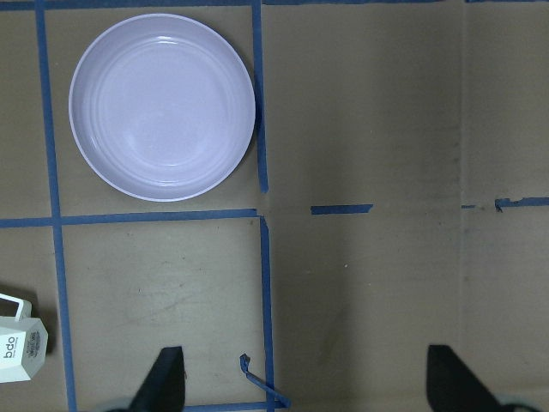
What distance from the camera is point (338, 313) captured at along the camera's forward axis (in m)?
0.49

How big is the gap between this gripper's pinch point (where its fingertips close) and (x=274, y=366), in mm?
369

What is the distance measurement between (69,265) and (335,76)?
0.39 m

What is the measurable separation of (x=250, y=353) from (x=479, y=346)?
0.954ft

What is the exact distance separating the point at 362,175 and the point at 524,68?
0.23m

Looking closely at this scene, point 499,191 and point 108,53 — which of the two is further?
point 499,191

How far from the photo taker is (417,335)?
50.1 centimetres

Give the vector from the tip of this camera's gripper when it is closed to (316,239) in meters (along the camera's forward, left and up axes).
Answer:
(0.325, -0.036, 0.016)

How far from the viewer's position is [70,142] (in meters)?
0.47

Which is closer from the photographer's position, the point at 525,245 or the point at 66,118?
the point at 66,118

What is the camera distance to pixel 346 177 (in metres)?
0.48

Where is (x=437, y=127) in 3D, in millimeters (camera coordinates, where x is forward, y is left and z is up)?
(477, -191, 93)

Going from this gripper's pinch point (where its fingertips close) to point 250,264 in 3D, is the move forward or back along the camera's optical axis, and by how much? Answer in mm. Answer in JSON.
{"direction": "forward", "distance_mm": 325}

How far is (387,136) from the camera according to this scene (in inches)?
18.73

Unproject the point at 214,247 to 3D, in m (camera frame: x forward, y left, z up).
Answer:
(0.482, 0.078, -0.051)

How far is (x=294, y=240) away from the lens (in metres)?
0.48

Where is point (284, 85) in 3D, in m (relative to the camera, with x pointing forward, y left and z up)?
(0.466, -0.007, 0.141)

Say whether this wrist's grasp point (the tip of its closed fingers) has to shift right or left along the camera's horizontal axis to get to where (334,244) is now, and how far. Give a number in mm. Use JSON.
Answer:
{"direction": "right", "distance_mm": 57}

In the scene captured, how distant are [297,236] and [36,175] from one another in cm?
31.8

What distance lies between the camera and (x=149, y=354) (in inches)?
19.41

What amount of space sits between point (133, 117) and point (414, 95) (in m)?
0.33

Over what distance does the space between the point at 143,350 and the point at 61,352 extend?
10.1 cm

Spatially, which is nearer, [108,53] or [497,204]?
[108,53]

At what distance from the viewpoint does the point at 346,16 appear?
18.13 inches

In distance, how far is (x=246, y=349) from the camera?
0.50 m
